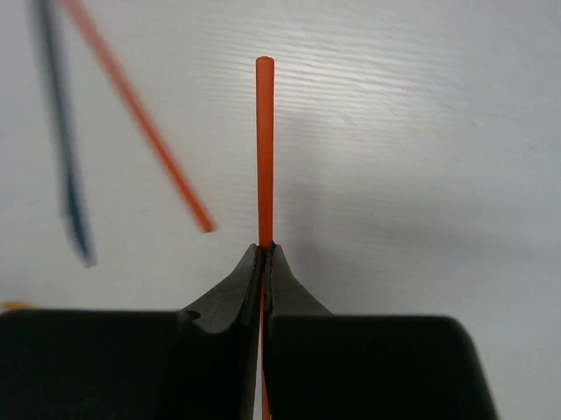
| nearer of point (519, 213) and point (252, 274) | Point (252, 274) |
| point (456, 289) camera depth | 197 millimeters |
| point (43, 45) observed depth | 213 millimeters |
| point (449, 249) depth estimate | 194 millimeters |
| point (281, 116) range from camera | 197 millimeters |
